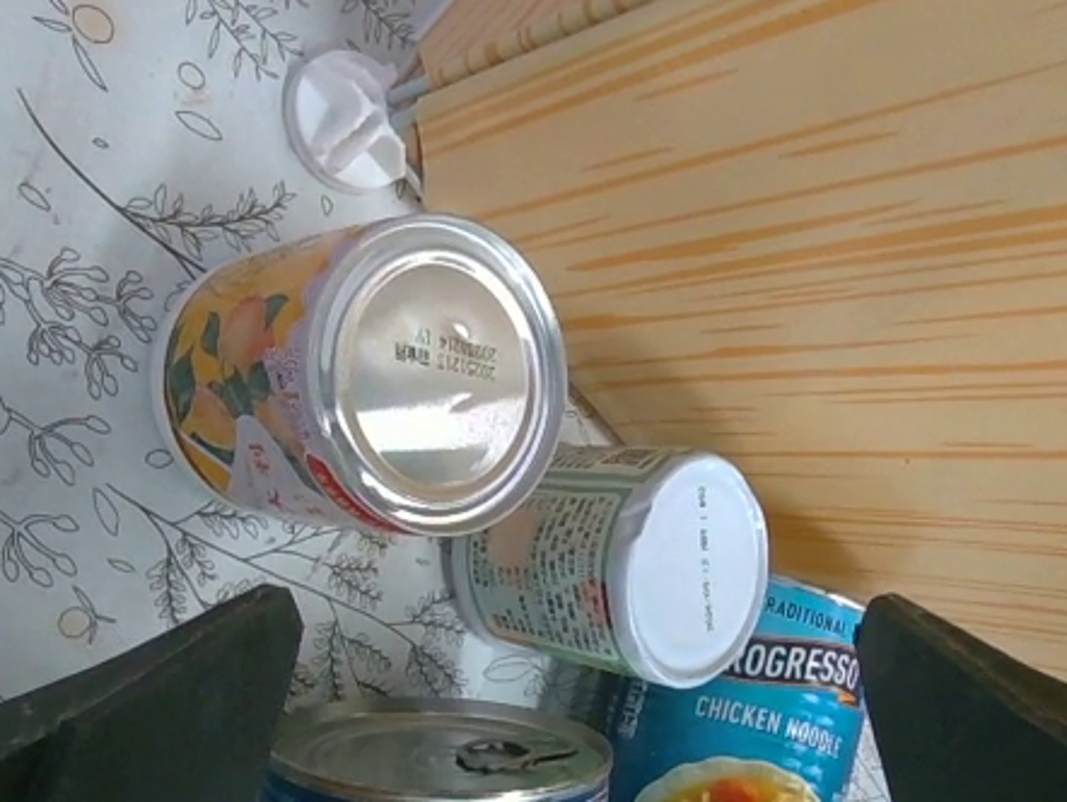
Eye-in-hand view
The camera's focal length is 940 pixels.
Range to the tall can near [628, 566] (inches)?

9.3 inches

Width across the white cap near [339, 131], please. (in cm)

2.6 centimeters

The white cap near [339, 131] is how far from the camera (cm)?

23.6 centimeters

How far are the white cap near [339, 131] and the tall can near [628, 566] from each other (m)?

0.132 meters

